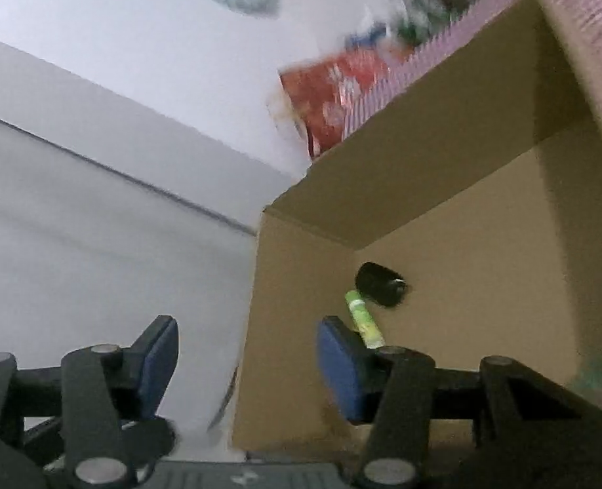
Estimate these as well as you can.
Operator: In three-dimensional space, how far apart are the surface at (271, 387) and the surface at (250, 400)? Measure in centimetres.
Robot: The Euclidean distance from the surface at (271, 387) to the surface at (250, 400) measures 2.6 cm.
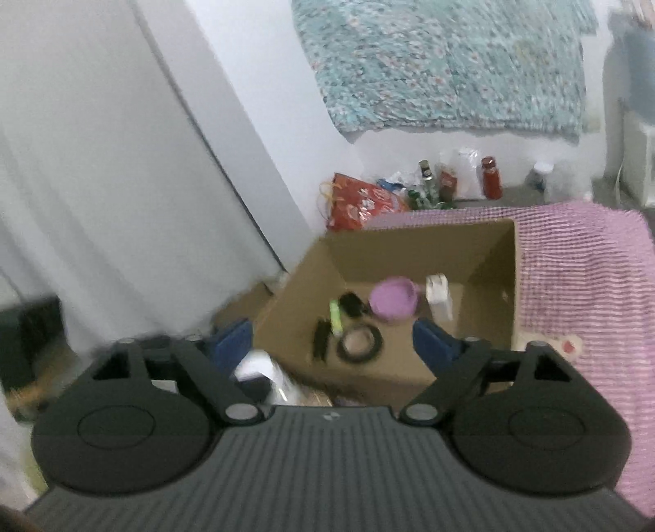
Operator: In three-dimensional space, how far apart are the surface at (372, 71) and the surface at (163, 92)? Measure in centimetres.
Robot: The Euclidean distance from the surface at (372, 71) to the surface at (163, 92) measures 101.0 cm.
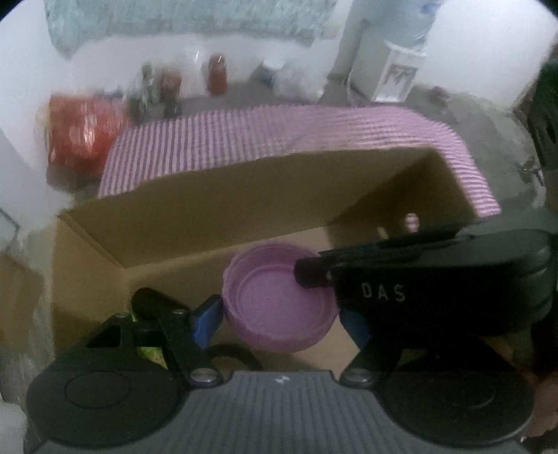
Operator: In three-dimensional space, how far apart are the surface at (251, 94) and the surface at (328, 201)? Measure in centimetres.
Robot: The Euclidean distance from the surface at (251, 94) to the surface at (328, 201) measures 127.0 cm.
